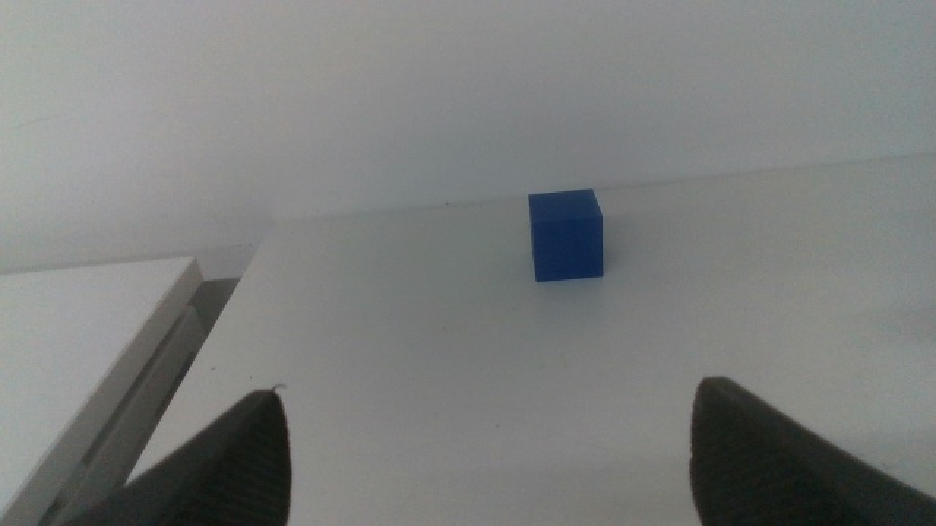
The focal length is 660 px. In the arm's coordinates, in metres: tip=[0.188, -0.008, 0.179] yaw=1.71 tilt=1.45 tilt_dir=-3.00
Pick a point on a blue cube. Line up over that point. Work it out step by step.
Blue cube: at (563, 211)
Going straight down, the gripper lands: below the image
Offset right in the image ≈ 0.060 m
Offset up in the image ≈ 0.357 m
Image right, in the arm's axes = (cos(yaw), sin(yaw)) = (cos(1.71), sin(1.71)) = (-0.139, 0.990)
Image up, in the arm's axes = (-sin(yaw), cos(yaw)) = (-0.990, -0.139)
Move = offset right · image right + offset up · image up = 0.060 · (-0.139, 0.990) + 0.357 · (-0.990, -0.139) = (-0.362, 0.010) m
Target = tip + move = (0.188, -0.008) + (-0.362, 0.010) = (-0.174, 0.002) m
Distance to move = √((-0.362)² + 0.010²) = 0.362 m
Lined up to begin with (within 0.02 m)? 0.362 ≥ 0.02, so no
